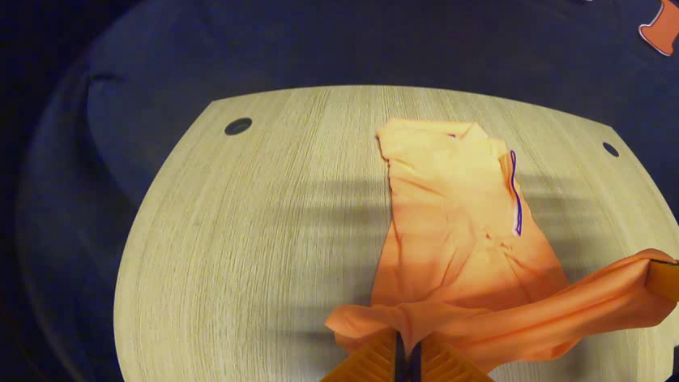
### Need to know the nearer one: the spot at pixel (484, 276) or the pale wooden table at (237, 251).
the spot at pixel (484, 276)

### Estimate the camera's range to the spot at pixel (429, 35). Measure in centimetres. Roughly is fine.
37 centimetres

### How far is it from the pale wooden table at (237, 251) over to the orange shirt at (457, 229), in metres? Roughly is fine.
0.25 metres

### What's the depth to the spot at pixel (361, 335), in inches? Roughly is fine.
5 inches

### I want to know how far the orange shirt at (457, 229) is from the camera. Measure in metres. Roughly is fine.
0.25 metres

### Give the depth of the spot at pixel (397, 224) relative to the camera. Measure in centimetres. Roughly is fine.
27 centimetres

